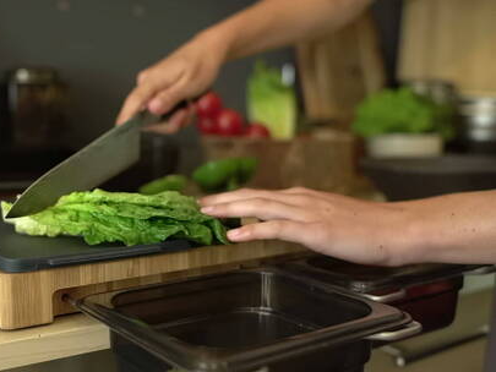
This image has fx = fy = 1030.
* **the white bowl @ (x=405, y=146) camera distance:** 2.08 meters
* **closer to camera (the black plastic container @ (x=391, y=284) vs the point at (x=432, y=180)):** the black plastic container @ (x=391, y=284)
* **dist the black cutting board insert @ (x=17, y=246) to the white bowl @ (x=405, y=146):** 1.15 meters
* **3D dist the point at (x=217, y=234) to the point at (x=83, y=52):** 0.88 meters
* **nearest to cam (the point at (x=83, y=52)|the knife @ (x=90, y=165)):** the knife @ (x=90, y=165)
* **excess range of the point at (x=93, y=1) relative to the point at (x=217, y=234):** 0.80 meters
